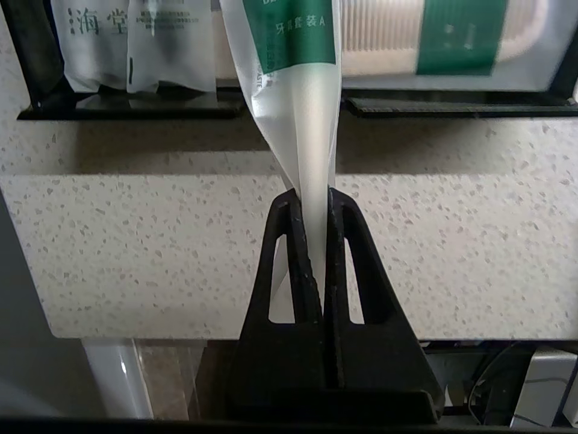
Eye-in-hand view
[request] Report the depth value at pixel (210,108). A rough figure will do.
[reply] 14 cm
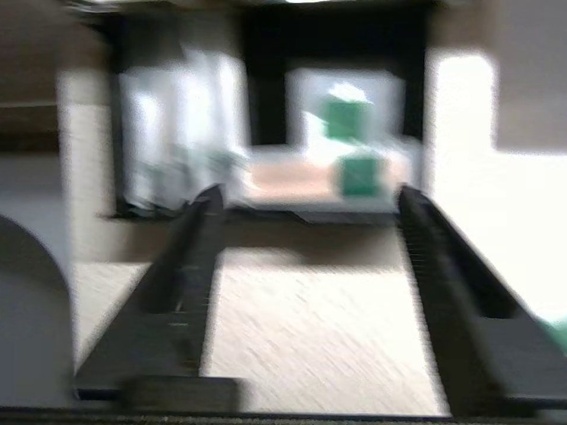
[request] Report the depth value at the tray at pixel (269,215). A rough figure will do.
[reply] 27 cm
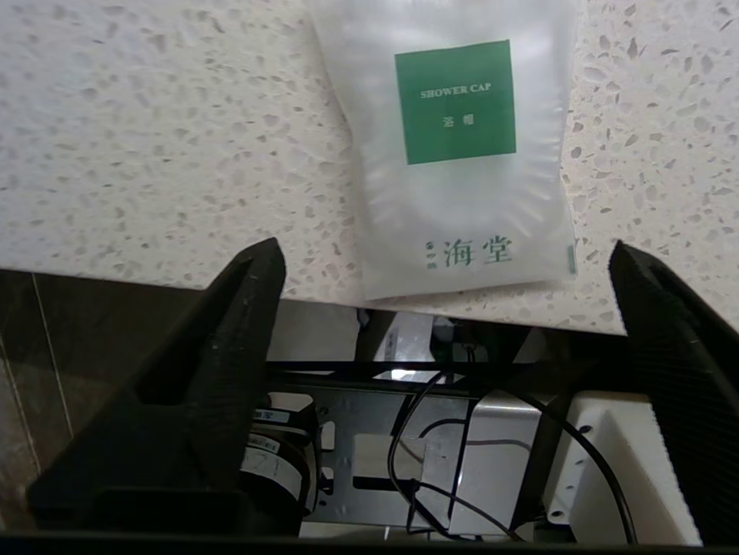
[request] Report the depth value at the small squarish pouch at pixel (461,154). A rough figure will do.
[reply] 13 cm
